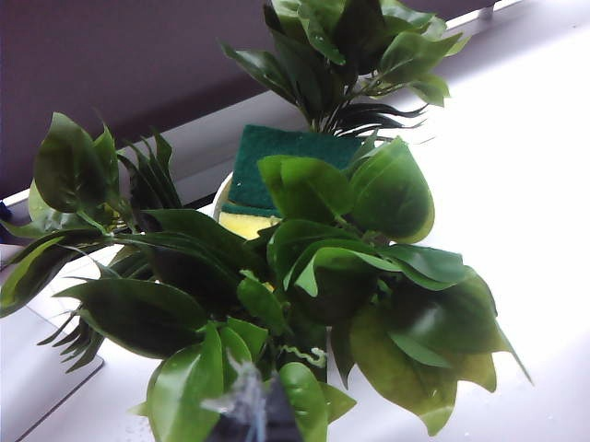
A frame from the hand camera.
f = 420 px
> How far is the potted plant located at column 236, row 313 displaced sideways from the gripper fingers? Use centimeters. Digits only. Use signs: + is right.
-2.5
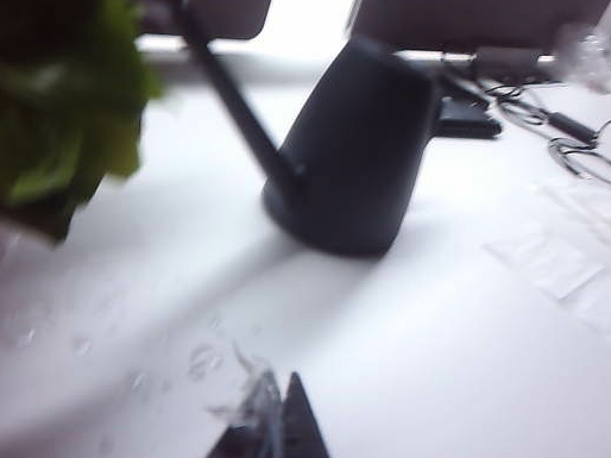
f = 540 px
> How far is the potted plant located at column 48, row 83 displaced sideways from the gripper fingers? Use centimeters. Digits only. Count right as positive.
-8.6
